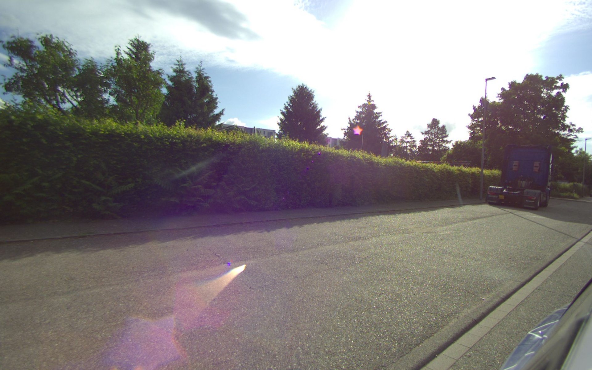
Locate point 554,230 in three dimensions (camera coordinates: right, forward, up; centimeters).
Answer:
(821, 956, -146)

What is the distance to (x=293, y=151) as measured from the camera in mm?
10843

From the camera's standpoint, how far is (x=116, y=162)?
7.28 metres

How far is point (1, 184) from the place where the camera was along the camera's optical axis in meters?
5.96

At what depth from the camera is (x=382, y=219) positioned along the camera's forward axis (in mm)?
9820

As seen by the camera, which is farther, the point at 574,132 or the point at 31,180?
the point at 574,132

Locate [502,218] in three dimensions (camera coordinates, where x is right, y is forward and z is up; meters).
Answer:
(8.23, 11.96, -1.38)

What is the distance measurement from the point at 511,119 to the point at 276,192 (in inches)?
1534

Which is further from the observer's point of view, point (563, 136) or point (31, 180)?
point (563, 136)

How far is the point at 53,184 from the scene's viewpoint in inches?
258

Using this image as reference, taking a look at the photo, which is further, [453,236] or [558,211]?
[558,211]

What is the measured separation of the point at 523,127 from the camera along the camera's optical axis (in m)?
36.9

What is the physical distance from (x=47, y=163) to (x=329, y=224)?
21.6 feet

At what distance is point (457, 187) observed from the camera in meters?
20.7

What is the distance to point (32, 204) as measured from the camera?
6.24 meters

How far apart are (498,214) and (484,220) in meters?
3.02

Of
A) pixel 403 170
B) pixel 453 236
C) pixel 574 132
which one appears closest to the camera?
pixel 453 236

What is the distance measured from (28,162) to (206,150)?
3.85m

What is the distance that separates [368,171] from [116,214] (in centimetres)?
1016

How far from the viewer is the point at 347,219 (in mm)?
9281

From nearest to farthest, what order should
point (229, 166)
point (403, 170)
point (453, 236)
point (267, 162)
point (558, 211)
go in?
point (453, 236), point (229, 166), point (267, 162), point (403, 170), point (558, 211)

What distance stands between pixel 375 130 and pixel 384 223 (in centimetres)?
3224

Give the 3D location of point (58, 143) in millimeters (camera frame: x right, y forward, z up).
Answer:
(-4987, 6523, 769)
